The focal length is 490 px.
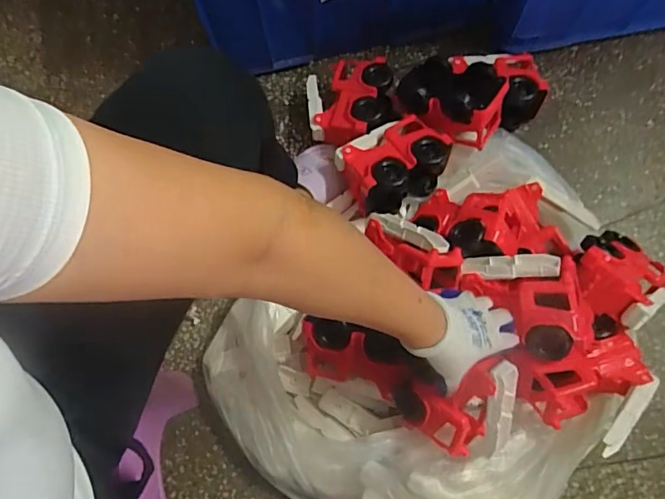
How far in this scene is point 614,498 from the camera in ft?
2.195

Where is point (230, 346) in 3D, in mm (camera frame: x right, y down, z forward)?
(-148, 140, 705)

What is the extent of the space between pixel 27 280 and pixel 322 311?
196mm

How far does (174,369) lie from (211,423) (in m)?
0.097

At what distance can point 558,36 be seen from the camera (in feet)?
2.708

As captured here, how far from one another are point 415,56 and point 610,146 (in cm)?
36.2

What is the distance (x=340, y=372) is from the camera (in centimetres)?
64.6

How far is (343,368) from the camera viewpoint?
641 millimetres

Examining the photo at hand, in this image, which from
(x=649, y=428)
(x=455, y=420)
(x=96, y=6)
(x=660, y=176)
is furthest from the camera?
(x=96, y=6)

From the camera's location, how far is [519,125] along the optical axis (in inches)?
32.20

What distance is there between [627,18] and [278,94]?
1.934 ft

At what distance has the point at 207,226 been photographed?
10.10 inches

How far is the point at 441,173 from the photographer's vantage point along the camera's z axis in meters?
0.759

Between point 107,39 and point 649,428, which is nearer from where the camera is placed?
point 649,428

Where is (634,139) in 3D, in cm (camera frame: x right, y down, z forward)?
(49.8, -18.1, 80.6)

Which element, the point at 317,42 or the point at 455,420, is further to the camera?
the point at 317,42

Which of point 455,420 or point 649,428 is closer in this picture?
point 455,420

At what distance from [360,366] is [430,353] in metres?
0.212

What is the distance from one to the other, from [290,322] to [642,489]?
1.760 ft

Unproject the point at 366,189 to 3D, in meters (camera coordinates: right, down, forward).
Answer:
(0.046, -0.081, 0.659)

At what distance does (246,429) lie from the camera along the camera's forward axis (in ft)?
2.145

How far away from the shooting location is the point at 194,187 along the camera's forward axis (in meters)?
0.254

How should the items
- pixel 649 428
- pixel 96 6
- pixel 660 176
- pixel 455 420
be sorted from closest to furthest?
1. pixel 455 420
2. pixel 649 428
3. pixel 660 176
4. pixel 96 6
